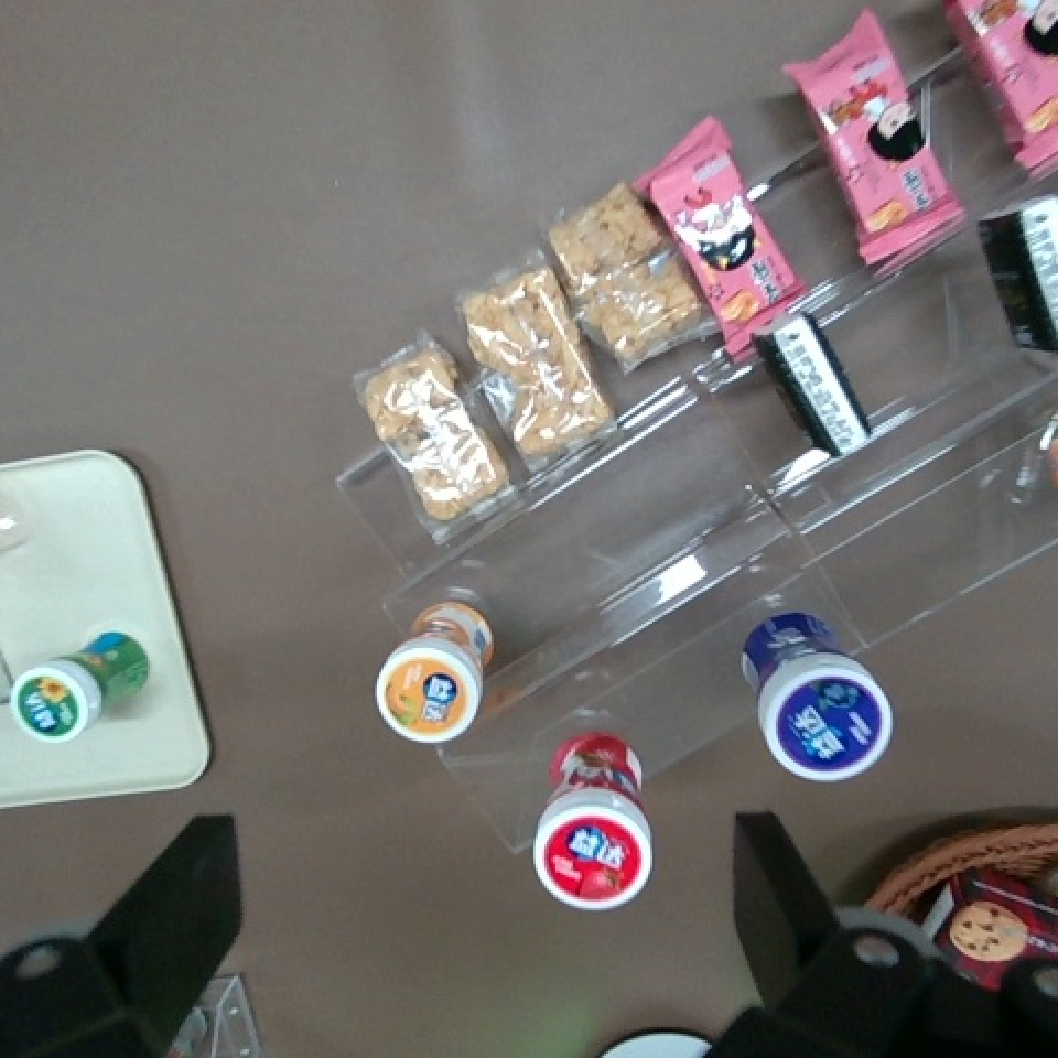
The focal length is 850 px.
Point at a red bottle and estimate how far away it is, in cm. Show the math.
Location: (591, 849)
Edges: (594, 732), (594, 911)
Span in pixels = 911 - 732 = 179 px
Real span ~ 9.0 cm
Depth = focal length * real span / span in pixels = 850 * 9.0 / 179 = 42.7 cm
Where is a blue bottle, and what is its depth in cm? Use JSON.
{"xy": [823, 713], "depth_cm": 37.1}
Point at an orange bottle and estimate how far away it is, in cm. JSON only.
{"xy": [433, 688], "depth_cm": 44.4}
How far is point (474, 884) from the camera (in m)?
0.664
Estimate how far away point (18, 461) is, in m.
0.617
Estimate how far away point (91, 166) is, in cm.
57.1
